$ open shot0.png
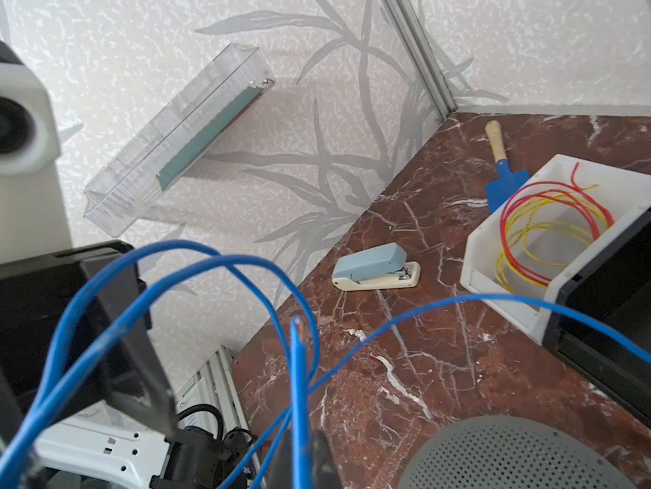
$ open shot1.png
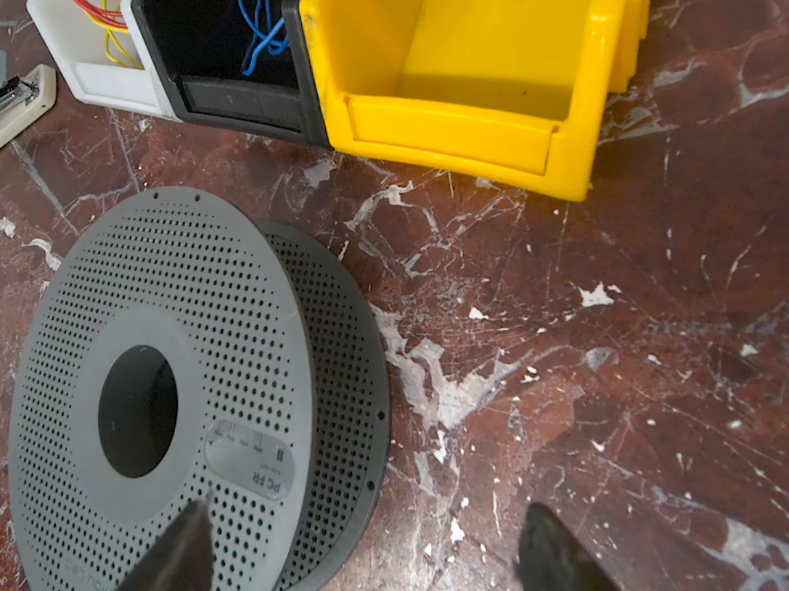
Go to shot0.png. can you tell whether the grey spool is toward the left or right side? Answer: right
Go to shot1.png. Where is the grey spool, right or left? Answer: left
